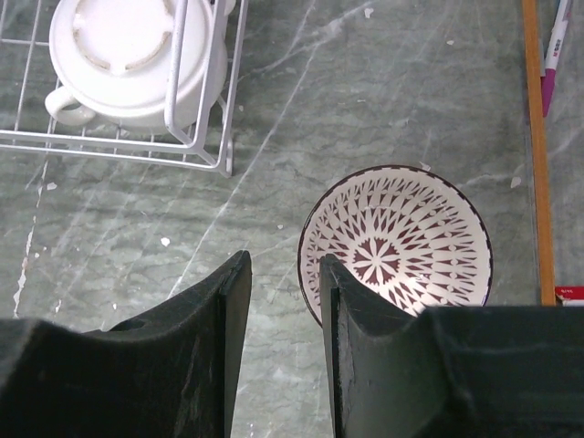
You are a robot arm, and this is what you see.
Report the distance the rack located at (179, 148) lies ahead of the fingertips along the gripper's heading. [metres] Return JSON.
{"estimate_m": 0.073}
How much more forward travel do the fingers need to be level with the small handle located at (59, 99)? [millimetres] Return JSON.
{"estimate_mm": 121}
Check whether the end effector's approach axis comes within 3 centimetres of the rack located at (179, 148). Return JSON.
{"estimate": false}
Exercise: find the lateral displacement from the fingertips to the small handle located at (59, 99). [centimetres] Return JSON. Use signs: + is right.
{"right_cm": -15.2}
